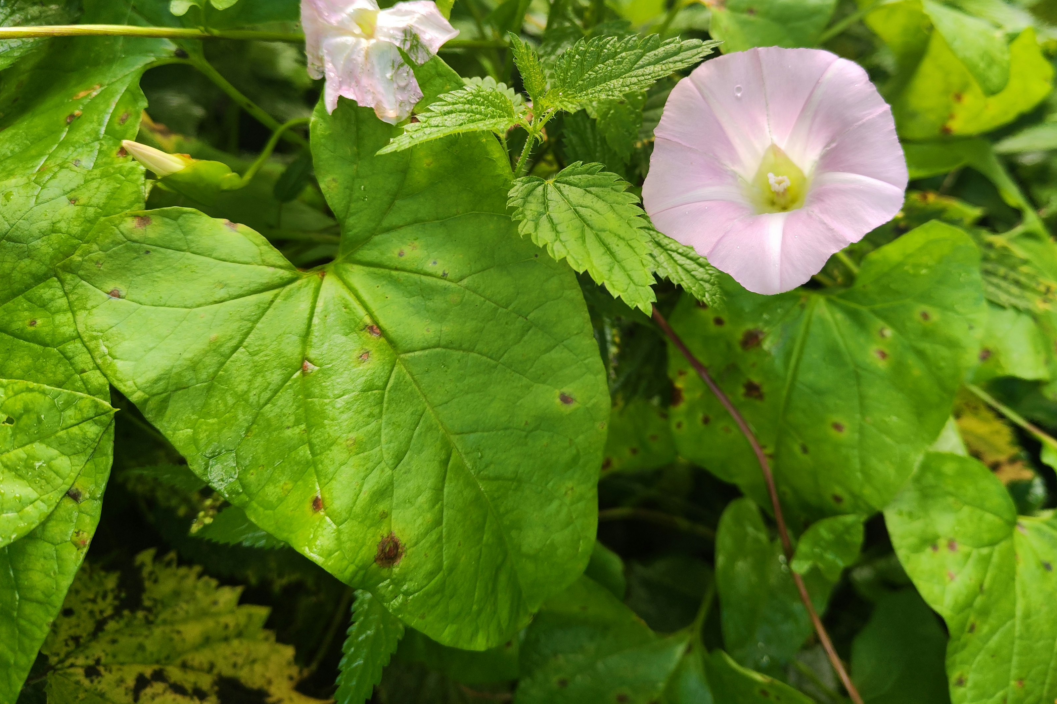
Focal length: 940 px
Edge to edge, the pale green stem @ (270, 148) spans 2 millimetres.
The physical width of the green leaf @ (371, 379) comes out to 109 millimetres.
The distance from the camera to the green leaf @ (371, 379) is 178 millimetres.
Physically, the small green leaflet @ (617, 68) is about 37 millimetres in length.
